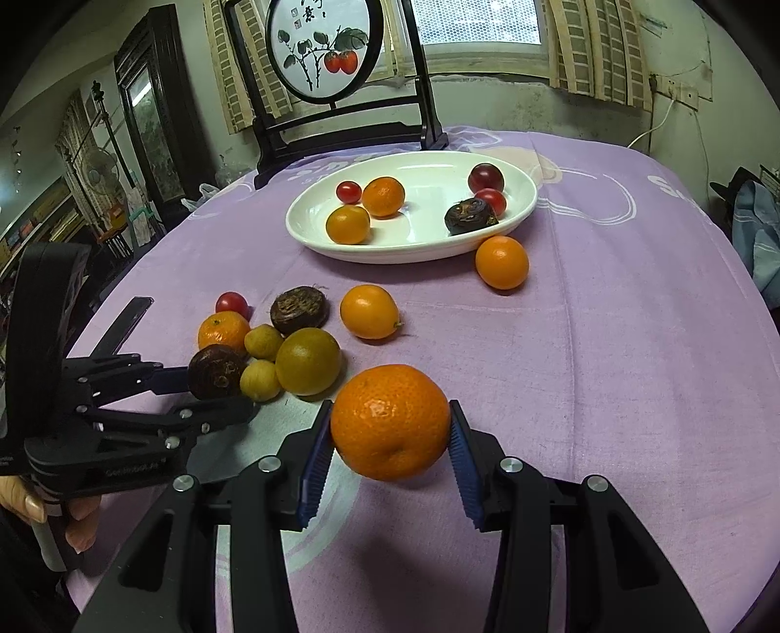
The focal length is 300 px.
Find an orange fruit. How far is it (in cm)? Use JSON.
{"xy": [391, 414], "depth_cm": 9.5}
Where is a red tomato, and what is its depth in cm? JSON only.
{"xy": [491, 196], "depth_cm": 24.0}
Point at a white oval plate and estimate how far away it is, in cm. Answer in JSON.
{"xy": [434, 178], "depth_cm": 33.4}
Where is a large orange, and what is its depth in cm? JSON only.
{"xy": [225, 328], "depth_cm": 18.9}
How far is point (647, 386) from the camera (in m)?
0.127
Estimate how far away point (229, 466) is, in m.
0.149
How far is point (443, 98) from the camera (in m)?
0.807
